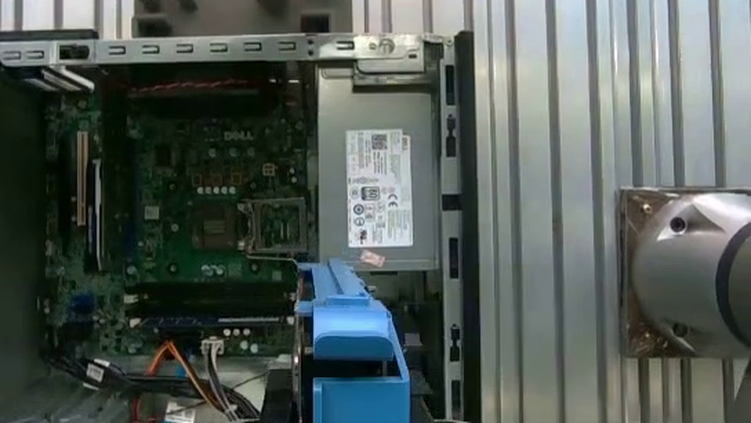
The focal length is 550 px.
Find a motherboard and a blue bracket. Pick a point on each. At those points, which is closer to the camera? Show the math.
Motherboard: pixel (178, 220), depth ≈ 50.6 cm
Blue bracket: pixel (359, 412), depth ≈ 11.9 cm
Depths: 11.9 < 50.6
Answer: blue bracket
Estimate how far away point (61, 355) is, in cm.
46.2
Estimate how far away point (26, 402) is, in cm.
42.8
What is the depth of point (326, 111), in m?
0.367
